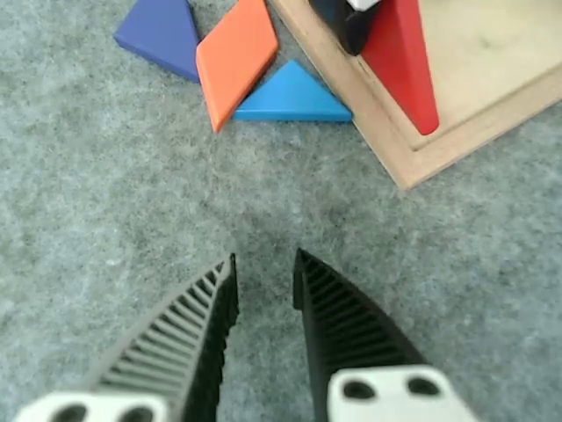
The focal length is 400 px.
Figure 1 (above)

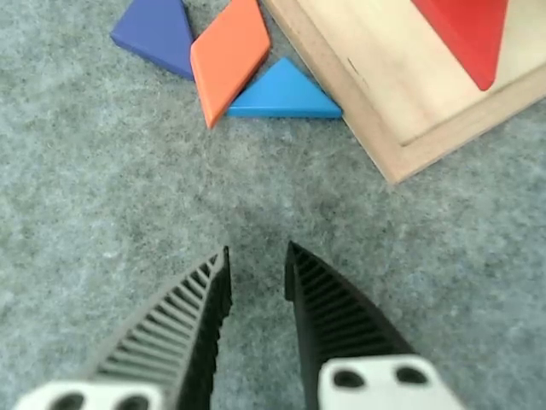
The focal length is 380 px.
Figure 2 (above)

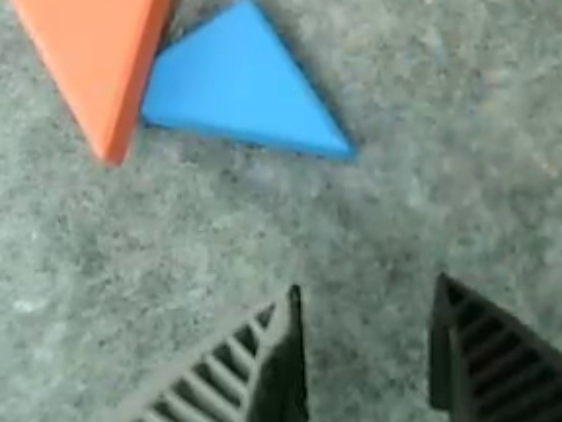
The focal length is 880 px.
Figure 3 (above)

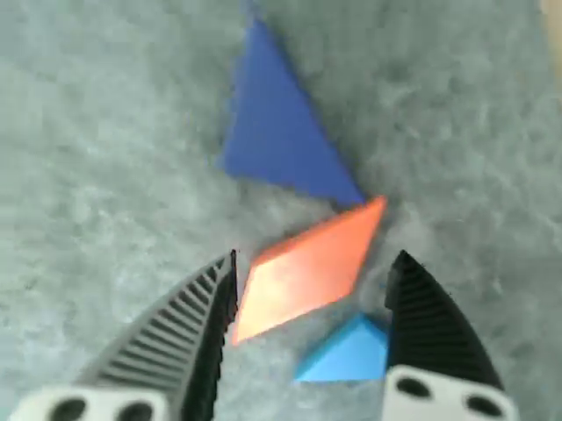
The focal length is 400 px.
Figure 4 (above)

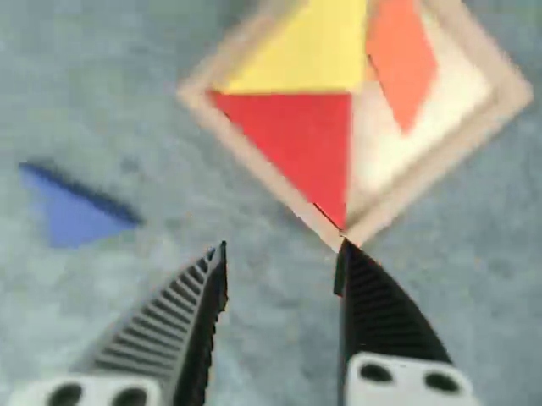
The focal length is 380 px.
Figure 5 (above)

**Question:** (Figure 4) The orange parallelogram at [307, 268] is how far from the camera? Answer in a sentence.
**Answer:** The orange parallelogram at [307, 268] sits about 13.2cm away.

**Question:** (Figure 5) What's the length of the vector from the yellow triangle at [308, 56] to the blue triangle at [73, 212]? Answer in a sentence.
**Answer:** I'd say 14.1cm.

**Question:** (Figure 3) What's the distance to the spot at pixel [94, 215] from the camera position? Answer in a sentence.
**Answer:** It's about 16.1cm away.

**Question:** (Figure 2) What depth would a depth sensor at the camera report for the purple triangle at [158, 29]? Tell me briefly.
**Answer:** 16.5cm or so.

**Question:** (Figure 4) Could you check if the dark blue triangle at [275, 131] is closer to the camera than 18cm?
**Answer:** Yes.

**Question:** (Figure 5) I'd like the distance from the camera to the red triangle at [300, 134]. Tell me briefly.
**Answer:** 18.6cm or so.

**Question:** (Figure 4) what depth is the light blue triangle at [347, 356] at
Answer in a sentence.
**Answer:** The depth is 14.7cm.

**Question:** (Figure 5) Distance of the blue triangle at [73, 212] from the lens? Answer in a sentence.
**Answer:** The camera is 19.8cm from the blue triangle at [73, 212].

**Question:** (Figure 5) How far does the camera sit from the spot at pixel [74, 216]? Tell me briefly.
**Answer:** 19.8cm from the camera.

